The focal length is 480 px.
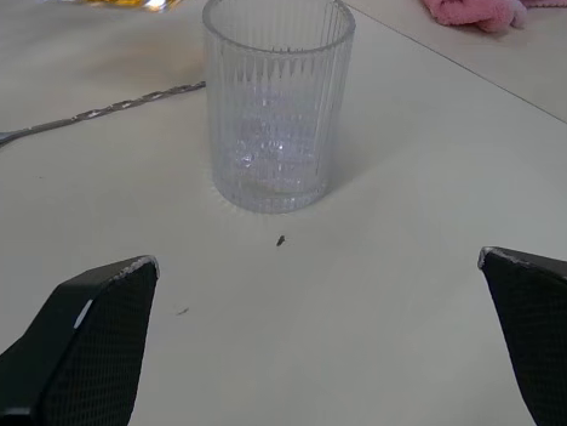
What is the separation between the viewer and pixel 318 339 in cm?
20.8

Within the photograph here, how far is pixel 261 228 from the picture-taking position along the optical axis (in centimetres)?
25.1

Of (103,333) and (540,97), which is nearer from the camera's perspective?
(103,333)

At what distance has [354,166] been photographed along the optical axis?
0.946ft

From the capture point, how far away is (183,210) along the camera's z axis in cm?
25.5

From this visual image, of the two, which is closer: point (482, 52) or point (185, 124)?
point (185, 124)

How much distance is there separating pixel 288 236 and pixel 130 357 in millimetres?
168

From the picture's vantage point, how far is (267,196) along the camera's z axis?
253 millimetres

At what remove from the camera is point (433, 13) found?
420 mm

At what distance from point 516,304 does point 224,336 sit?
139mm

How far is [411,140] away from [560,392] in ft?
0.81

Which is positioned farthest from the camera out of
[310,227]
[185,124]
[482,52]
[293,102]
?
[482,52]

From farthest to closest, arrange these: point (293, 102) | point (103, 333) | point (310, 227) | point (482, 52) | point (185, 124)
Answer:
1. point (482, 52)
2. point (185, 124)
3. point (310, 227)
4. point (293, 102)
5. point (103, 333)

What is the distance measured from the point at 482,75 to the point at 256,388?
0.30m

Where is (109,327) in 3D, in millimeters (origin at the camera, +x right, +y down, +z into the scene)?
(-27, 18, 74)

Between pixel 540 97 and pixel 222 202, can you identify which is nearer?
pixel 222 202

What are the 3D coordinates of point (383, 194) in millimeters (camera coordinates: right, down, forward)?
(57, -10, 273)

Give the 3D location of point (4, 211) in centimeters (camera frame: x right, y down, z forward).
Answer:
(-14.4, -0.1, 24.3)

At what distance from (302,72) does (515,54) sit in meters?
0.28

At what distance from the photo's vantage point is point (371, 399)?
190mm

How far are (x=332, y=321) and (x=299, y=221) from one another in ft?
0.20

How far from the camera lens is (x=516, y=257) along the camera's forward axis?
9.1 cm

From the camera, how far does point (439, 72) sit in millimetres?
369
